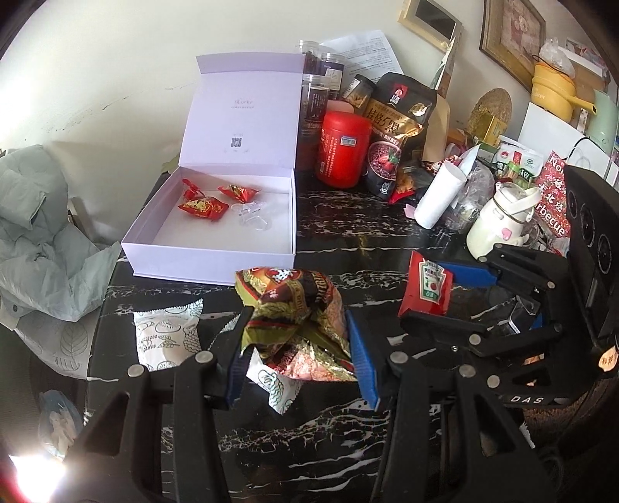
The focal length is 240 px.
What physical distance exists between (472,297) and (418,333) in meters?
0.28

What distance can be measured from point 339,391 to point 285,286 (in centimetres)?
16.8

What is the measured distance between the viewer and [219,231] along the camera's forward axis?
1.155 ft

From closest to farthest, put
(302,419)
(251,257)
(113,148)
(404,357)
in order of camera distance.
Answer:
(404,357), (302,419), (251,257), (113,148)

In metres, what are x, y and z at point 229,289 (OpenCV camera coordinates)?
(-0.091, 0.052, 0.284)

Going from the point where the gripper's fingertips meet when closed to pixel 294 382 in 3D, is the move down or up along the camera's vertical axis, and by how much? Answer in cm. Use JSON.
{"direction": "down", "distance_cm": 7.8}

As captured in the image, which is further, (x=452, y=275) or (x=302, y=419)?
(x=302, y=419)

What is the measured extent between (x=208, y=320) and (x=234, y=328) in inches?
7.39

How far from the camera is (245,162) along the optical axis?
407mm

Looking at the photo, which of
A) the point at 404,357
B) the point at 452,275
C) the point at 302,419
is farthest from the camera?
the point at 302,419

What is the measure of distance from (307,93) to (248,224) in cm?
29.5

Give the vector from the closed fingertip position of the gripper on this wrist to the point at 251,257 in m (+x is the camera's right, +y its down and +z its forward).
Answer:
(-0.055, -0.024, 0.125)

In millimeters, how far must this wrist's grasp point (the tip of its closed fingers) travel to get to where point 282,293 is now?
32

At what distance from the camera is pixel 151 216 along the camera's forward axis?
308 millimetres

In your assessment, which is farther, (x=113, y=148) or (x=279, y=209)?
(x=113, y=148)

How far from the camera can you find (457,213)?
0.41 m

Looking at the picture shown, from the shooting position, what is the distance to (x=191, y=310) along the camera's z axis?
22.6 centimetres

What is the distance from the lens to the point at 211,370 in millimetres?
71

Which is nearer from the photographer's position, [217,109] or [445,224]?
[217,109]

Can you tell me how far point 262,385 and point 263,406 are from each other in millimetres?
43

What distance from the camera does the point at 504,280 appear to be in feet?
0.44

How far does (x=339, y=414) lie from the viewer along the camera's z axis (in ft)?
0.62

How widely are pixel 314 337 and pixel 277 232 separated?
272 mm

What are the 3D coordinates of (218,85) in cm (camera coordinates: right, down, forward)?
(-17.4, -33.8, 38.8)

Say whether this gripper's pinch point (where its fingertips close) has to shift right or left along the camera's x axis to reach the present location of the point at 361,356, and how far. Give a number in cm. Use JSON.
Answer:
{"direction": "right", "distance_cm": 2.4}

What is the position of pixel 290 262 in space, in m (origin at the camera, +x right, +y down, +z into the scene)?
(-0.013, 0.016, 0.262)

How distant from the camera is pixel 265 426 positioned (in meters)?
0.17
